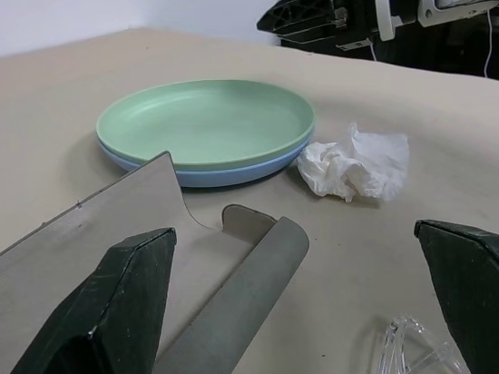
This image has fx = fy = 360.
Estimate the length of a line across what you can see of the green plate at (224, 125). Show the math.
Actual size ≈ 18.1 cm
Endpoints: (97, 125), (313, 125)
Apparent size = 313 − 97 = 216 px
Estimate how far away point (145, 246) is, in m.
0.081
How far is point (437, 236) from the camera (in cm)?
9.2
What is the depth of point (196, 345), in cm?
13.7
